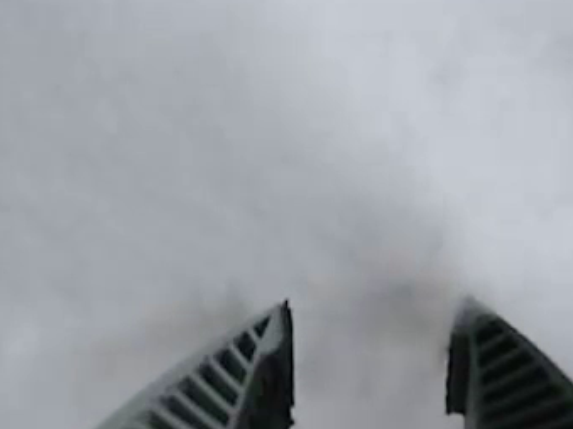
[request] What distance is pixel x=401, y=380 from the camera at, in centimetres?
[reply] About 11.5 cm
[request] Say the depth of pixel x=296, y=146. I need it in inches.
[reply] About 4.2 in
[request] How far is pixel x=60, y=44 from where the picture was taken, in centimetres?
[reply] About 10.4 cm
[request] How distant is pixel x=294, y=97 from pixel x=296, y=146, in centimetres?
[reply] About 0.7 cm
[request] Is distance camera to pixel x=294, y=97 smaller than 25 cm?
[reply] Yes
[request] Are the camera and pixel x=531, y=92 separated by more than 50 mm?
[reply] Yes
